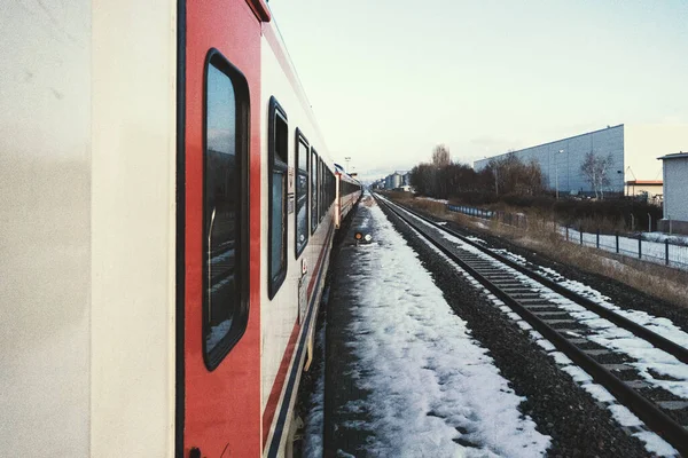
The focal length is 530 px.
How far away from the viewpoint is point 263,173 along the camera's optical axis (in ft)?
9.15

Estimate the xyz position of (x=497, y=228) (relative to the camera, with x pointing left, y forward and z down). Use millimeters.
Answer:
(-7790, 27062, -29)

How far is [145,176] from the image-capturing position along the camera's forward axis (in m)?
1.29

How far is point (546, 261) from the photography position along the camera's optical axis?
15648mm

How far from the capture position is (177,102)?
4.94 ft

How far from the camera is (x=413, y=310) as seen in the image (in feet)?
30.7

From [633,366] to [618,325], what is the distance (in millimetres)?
2023

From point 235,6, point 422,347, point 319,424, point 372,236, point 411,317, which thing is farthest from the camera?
point 372,236

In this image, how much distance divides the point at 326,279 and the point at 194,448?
36.8ft

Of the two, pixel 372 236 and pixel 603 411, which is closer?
pixel 603 411

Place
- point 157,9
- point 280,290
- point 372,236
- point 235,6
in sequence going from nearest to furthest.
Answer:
point 157,9 → point 235,6 → point 280,290 → point 372,236

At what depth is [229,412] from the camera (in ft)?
6.48

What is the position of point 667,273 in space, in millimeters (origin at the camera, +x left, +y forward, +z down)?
(-8228, 13508, 1121)

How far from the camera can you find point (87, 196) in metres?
1.04

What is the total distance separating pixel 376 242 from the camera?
2102 centimetres

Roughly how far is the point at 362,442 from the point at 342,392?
114 cm

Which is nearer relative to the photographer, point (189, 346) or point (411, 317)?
point (189, 346)

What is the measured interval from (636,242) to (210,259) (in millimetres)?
23534

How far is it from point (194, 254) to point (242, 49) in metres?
1.07

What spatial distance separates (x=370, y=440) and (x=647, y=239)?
21.4 meters

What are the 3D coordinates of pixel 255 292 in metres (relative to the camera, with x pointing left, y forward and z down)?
(0.41, 2.48, 0.30)

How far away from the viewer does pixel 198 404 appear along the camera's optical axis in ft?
5.33
